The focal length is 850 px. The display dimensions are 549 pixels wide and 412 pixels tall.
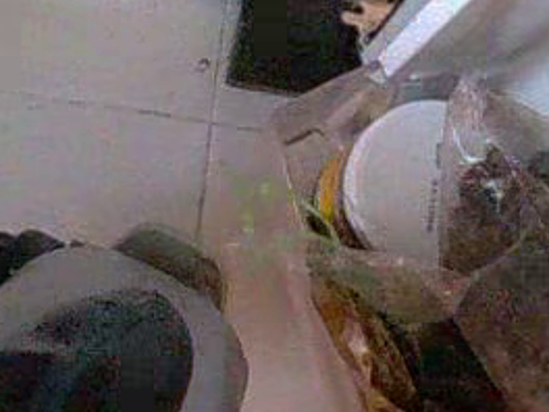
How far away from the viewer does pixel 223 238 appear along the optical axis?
0.604 metres

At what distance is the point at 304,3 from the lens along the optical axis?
1.897ft

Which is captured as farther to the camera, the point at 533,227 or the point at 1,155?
the point at 1,155

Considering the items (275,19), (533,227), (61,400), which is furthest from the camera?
(275,19)

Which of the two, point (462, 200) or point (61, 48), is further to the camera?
point (61, 48)

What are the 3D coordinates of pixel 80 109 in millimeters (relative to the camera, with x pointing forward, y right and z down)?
(598, -131, -65)

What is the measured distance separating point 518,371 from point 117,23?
39.7cm

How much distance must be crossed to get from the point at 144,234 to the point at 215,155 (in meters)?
0.074

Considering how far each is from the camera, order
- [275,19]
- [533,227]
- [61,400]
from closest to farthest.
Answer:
[61,400], [533,227], [275,19]

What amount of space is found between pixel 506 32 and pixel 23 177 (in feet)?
1.141

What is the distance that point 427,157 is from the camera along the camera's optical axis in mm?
378

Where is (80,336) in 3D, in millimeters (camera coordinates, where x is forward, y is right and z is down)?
(81, -18, 12)

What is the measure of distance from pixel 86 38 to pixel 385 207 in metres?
0.303

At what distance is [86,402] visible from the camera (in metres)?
0.076

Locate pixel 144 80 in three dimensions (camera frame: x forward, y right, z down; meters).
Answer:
(0.603, -0.088, -0.086)

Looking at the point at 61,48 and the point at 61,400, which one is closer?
the point at 61,400

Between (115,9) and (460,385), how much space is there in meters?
0.372

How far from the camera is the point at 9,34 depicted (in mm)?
596

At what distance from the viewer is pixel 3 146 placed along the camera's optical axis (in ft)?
1.938

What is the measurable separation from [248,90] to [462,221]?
296 millimetres

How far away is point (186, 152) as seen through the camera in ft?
1.982

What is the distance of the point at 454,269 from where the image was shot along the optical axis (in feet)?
1.142

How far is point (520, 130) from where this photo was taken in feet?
1.132
